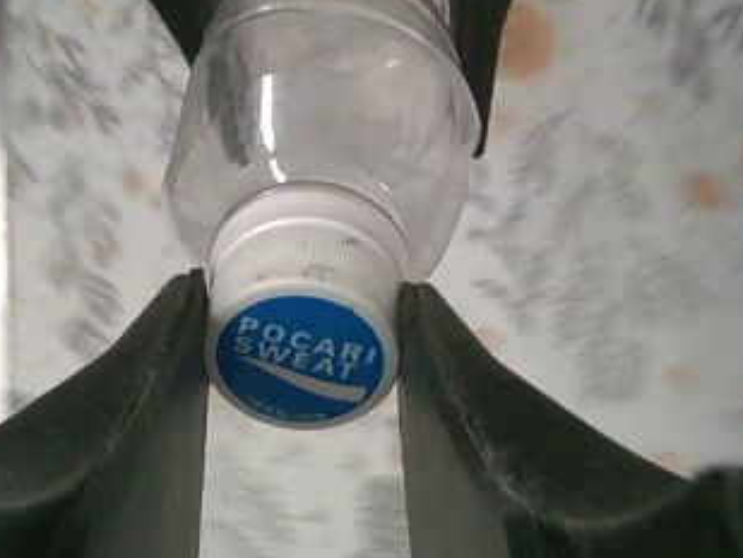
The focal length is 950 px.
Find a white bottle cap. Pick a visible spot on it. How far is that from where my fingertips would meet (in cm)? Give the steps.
Where the fingertips would meet: pixel (308, 301), depth ≈ 14.9 cm
White bottle cap: pixel (306, 268), depth ≈ 13.6 cm
Ahead = object depth - fingertip depth = 13.6 - 14.9 = -1.3 cm
Right of the fingertips ≈ 0.0 cm
Down from the fingertips ≈ -0.6 cm
Distance = √(ahead² + right² + down²) = √((-1.3)² + 0.0² + (-0.6)²) = 1.4 cm
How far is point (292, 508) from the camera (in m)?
0.10
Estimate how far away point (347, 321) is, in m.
0.12
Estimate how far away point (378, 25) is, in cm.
17.5
